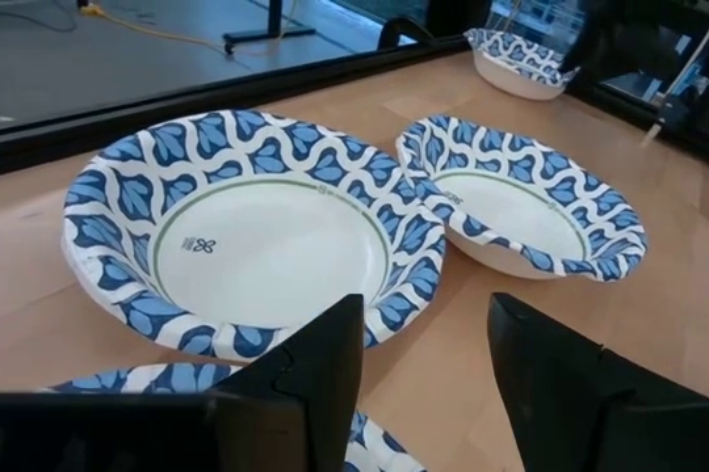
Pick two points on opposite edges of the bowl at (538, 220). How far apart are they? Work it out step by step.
Actual size ≈ 17.5 cm
Edge pixels: (396, 145), (636, 265)
Size in the image = √((636 - 396)² + (265 - 145)²) = 268 px
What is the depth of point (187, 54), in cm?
212.4
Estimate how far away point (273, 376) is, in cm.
6.4
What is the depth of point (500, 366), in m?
0.094
